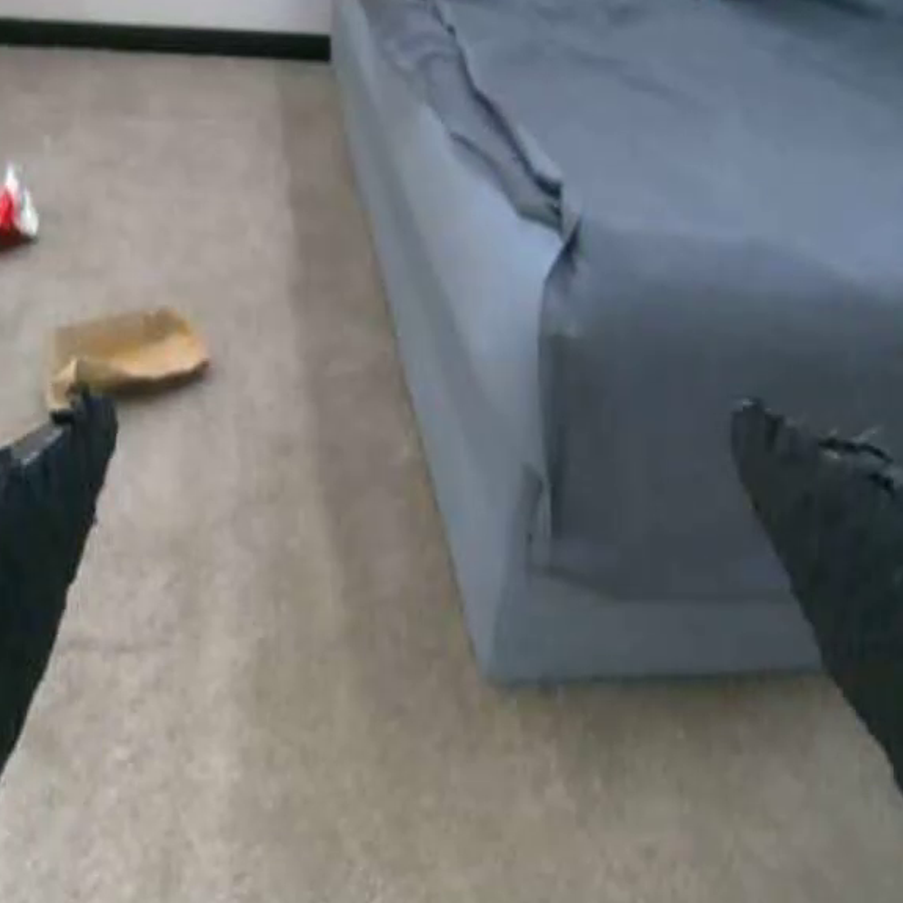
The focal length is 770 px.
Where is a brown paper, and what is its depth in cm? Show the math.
Location: (148, 347)
Opposite edges: (49, 370), (198, 337)
Apparent size = √((198 - 49)² + (370 - 337)²) = 153 px
Actual size ≈ 16.9 cm
Distance from the camera = focal length · actual size / apparent size = 770 · 16.9 / 153 = 85.1 cm
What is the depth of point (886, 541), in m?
0.091
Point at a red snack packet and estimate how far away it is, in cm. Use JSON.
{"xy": [7, 222], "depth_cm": 105.6}
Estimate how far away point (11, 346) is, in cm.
92.1
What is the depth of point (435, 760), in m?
0.593
